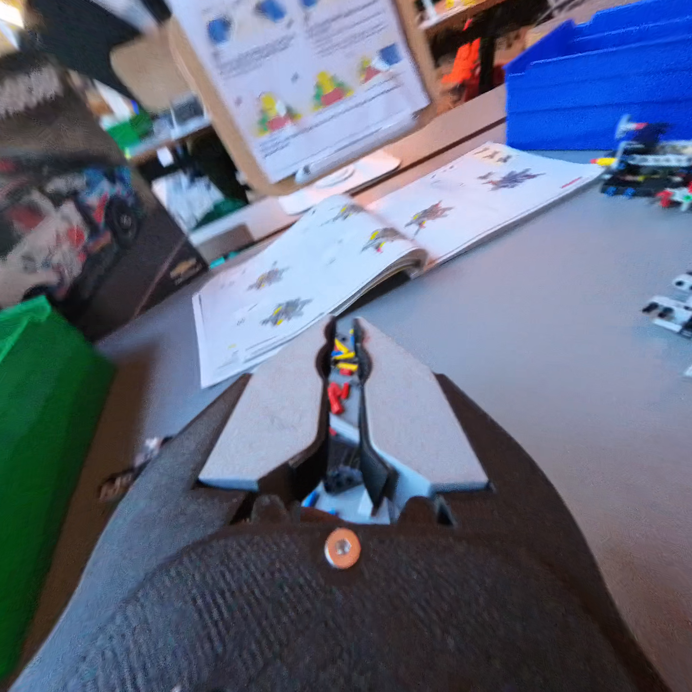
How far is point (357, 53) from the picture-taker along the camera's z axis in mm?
412

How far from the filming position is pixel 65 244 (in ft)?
1.130

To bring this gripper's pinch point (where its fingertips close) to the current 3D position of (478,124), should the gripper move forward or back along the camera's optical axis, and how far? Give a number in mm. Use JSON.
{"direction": "forward", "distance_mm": 394}

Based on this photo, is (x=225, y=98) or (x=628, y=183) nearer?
(x=628, y=183)

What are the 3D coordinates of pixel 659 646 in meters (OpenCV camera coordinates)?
(0.137, 0.132, 0.127)

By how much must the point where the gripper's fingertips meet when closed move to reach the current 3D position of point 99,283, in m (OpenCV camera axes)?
(-0.324, -0.067, 0.230)

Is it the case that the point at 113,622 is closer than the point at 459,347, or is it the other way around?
the point at 113,622

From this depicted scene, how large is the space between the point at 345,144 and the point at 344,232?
6.69 inches

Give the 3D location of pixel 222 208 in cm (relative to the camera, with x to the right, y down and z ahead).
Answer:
(-77.4, -86.5, 182.1)

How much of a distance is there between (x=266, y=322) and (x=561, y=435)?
28.8 centimetres

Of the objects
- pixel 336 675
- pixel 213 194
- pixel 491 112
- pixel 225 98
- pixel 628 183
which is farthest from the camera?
pixel 213 194

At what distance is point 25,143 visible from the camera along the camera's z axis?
29.2 cm

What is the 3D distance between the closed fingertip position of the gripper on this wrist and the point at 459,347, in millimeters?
138

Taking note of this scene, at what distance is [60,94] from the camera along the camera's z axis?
291 millimetres

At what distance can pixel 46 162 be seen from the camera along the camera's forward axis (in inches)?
12.06

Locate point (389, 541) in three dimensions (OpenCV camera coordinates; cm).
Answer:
(0.8, 3.4, 5.1)

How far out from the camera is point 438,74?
3176 millimetres

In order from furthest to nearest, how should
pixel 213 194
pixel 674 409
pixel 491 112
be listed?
pixel 213 194 > pixel 491 112 > pixel 674 409

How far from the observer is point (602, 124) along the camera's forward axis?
358 millimetres

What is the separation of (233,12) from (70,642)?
570mm

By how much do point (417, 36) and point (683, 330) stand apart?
1.721 feet

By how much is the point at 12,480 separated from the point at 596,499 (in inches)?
15.27

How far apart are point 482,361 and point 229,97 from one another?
448 mm

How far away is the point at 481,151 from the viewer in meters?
0.454

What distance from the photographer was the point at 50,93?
0.287 meters

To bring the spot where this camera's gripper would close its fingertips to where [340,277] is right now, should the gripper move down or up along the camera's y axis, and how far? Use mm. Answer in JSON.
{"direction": "up", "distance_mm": 61}

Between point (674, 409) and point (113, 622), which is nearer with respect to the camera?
point (113, 622)
